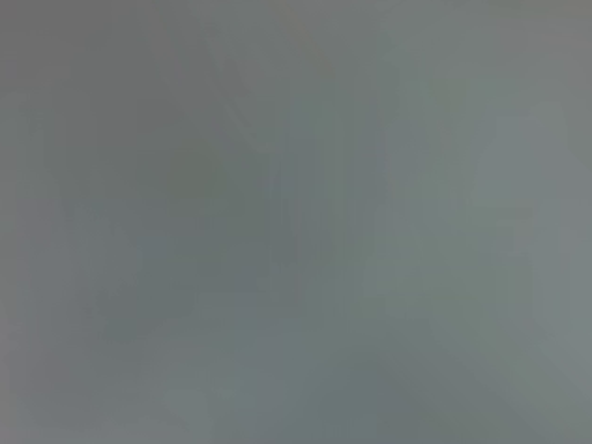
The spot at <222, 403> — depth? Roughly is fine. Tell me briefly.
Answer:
About 21 centimeters.
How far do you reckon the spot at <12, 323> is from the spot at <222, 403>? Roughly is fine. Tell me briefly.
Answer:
roughly 4 centimeters
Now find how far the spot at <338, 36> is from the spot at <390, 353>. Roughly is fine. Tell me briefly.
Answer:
About 6 centimeters apart.
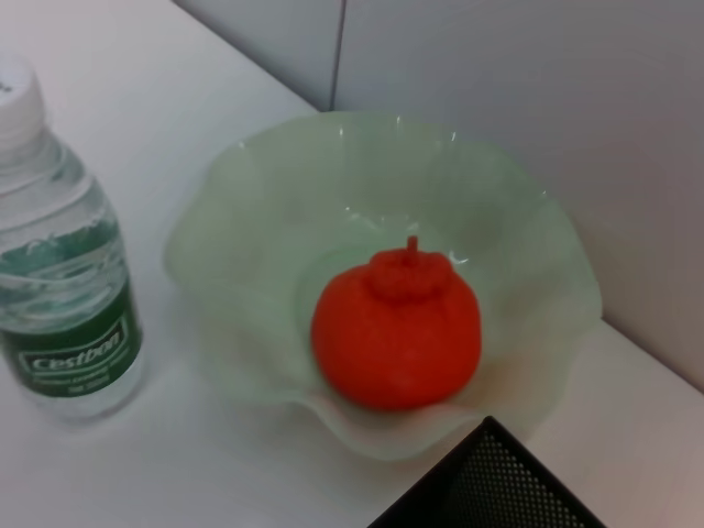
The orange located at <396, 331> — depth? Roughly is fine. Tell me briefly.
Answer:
About 31 centimeters.
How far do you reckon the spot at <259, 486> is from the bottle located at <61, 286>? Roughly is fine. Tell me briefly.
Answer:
roughly 13 centimeters
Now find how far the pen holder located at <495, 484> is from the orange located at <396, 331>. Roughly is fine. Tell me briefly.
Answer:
About 9 centimeters apart.
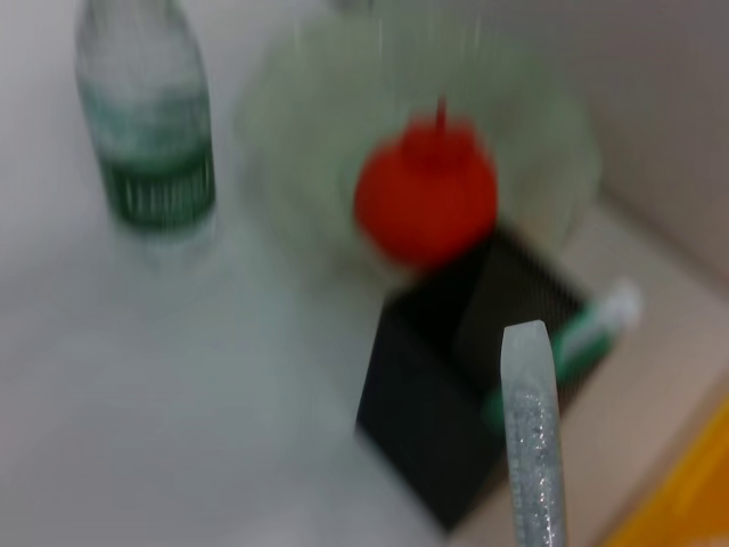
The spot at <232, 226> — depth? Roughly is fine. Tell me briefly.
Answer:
About 42 centimeters.
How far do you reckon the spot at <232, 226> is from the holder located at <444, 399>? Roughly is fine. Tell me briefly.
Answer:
roughly 20 centimeters
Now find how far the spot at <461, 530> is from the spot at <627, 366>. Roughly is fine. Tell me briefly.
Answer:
About 14 centimeters apart.
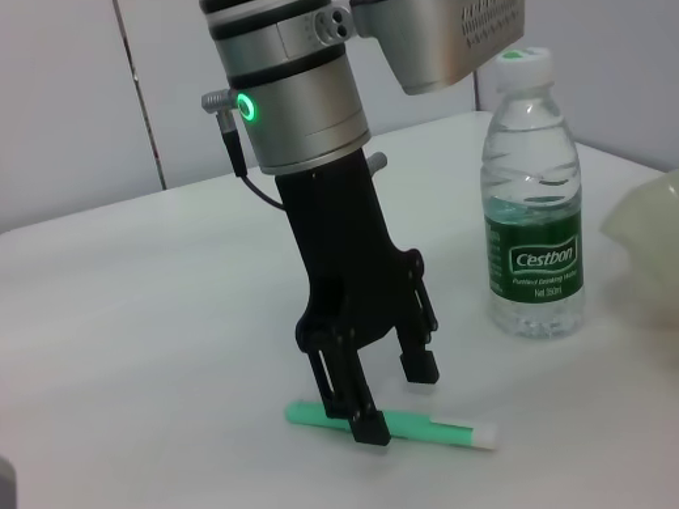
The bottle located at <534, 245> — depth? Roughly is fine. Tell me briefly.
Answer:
About 47 centimeters.
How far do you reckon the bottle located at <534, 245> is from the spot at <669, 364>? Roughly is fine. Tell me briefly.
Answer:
roughly 10 centimeters
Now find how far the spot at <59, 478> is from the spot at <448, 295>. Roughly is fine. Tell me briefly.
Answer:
About 28 centimeters apart.
